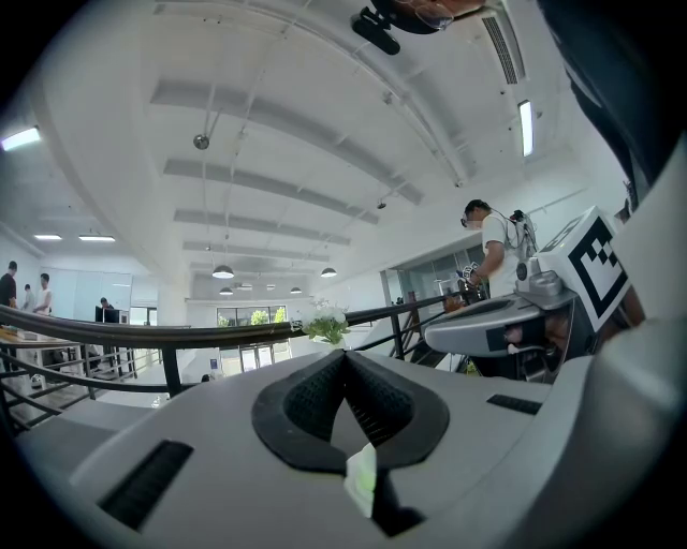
[INFO] far object the surface at (340, 181) vs the surface at (309, 313): the surface at (340, 181)
[INFO] the surface at (253, 302) z-depth: 5.97 meters
[INFO] the surface at (404, 296) distance from lens: 5.47 meters
[INFO] depth at the surface at (307, 156): 2.49 meters
[INFO] the surface at (304, 266) vs the surface at (322, 154) closest: the surface at (322, 154)
